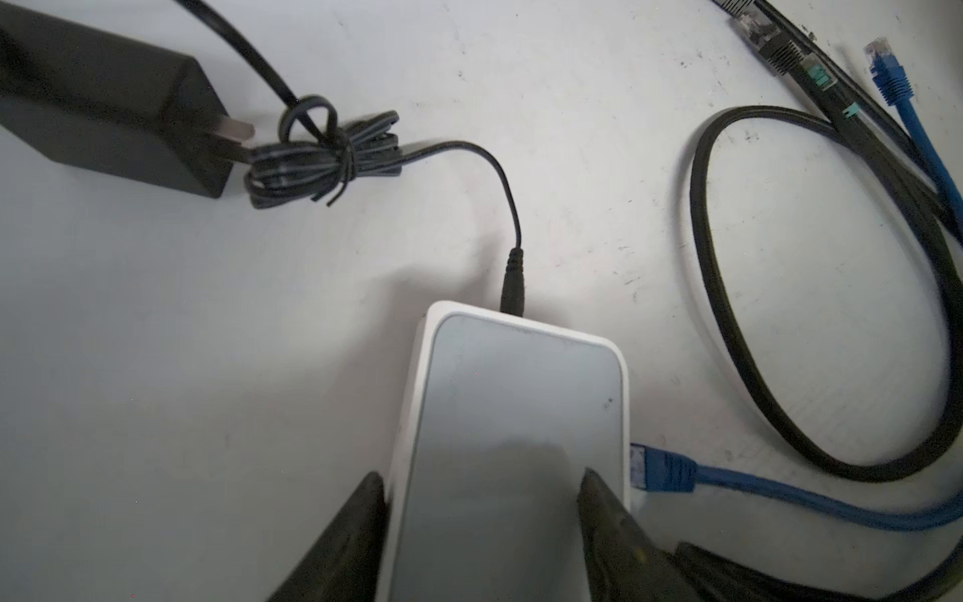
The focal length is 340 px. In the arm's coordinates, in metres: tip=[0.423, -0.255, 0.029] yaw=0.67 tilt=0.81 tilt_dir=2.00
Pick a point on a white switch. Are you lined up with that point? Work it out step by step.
White switch: pixel (520, 395)
Going straight down, the gripper lands at: (476, 489)
Error right in the picture: about 0.012 m
Error up in the picture: about 0.023 m
Picture right, in the arm's axes = (cos(yaw), sin(yaw)) = (cos(0.67), sin(0.67)) = (0.784, 0.621)
Picture up, in the arm's axes = (-sin(yaw), cos(yaw)) = (-0.621, 0.784)
Move = error right * picture right + error up * picture up = 0.012 * (0.784, 0.621) + 0.023 * (-0.621, 0.784) = (-0.005, 0.025) m
New position = tip + move = (0.423, -0.255) + (-0.005, 0.025) = (0.418, -0.230) m
Length of the move = sqrt((-0.005)^2 + 0.025^2) = 0.025 m
Lined up (within 0.02 m)? 0.025 >= 0.02, so no
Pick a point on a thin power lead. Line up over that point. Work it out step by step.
Thin power lead: pixel (513, 284)
Going straight down, the gripper lands at: (476, 489)
Error right in the picture: about 0.013 m
Error up in the picture: about 0.057 m
Picture right, in the arm's axes = (cos(yaw), sin(yaw)) = (cos(0.67), sin(0.67)) = (0.784, 0.621)
Picture up, in the arm's axes = (-sin(yaw), cos(yaw)) = (-0.621, 0.784)
Move = error right * picture right + error up * picture up = 0.013 * (0.784, 0.621) + 0.057 * (-0.621, 0.784) = (-0.025, 0.053) m
New position = tip + move = (0.423, -0.255) + (-0.025, 0.053) = (0.398, -0.202) m
Length of the move = sqrt((-0.025)^2 + 0.053^2) = 0.059 m
Lined up already (within 0.02 m)? 0.059 >= 0.02, so no
